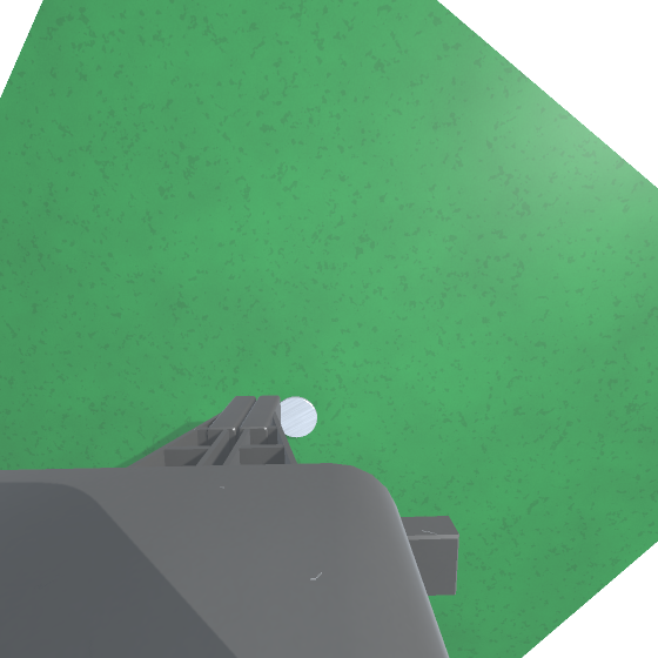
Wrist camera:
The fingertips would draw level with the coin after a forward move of 19 mm.
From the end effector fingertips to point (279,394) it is 22 mm.
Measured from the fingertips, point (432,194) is 136 mm away.
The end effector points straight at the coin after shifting 18 mm to the right and 10 mm down.
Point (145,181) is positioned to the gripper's left.
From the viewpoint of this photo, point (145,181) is 143 mm away.
